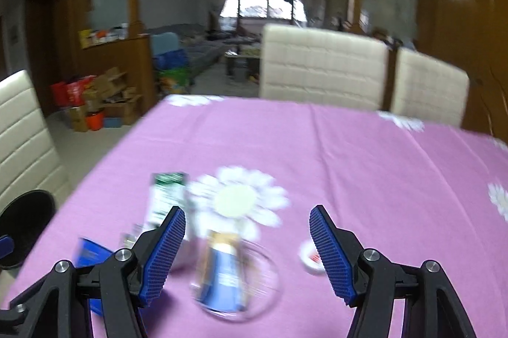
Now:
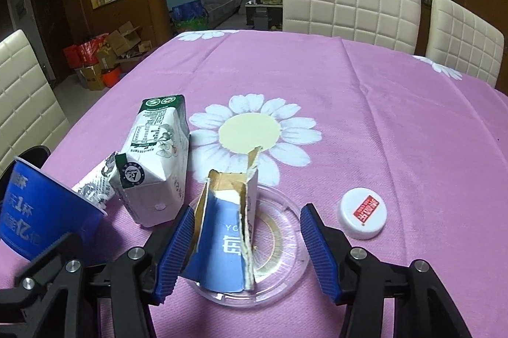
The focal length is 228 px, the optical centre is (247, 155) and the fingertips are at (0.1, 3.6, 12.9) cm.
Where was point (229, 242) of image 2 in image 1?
[226, 278]
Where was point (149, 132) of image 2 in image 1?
[165, 203]
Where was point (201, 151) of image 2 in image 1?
[200, 214]
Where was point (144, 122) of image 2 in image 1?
[159, 195]
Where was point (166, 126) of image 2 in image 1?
[178, 200]
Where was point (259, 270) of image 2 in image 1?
[247, 296]
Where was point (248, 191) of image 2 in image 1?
[237, 245]
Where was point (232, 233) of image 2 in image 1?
[228, 272]
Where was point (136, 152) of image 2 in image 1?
[157, 218]
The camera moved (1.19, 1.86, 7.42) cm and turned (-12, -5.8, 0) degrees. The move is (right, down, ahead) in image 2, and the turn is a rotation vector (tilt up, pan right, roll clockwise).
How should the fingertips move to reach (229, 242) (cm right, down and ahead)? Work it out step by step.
Match in image 1: (226, 278)
Lens distortion: too large to triangulate
Depth by eye ≈ 12.6 cm
Right of the camera ≈ -1.0 cm
Down from the camera ≈ 5.1 cm
From the fingertips = (right, down, depth) - fingertips = (-1.0, 5.1, 12.6) - (0.1, 3.6, 12.9) = (-1.1, 1.5, -0.3) cm
Between the fingers? maybe
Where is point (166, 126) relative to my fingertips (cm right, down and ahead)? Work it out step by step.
Match in image 1: (178, 200)
Lens distortion: small
With the camera's turn undone = (178, 200) rotated by (12, 5.8, 0) degrees = (204, 151)
Shift in x = 204 - 166 = 38 px
Pixels from centre = 204 - 247 = -43 px
Depth = (focal length * move right - pixels from centre * move ahead) / shift = (228 * 1.19 - (-43) * 7.42) / 38 = (271.32 - (-319.06)) / 38 = 590.38 / 38 = 15.5 cm
Right of the camera ≈ -5.8 cm
Down from the camera ≈ -2.1 cm
From the fingertips = (right, down, depth) - fingertips = (-5.8, -2.1, 15.5) - (0.1, 3.6, 12.9) = (-5.9, -5.7, 2.6) cm
Between the fingers? no
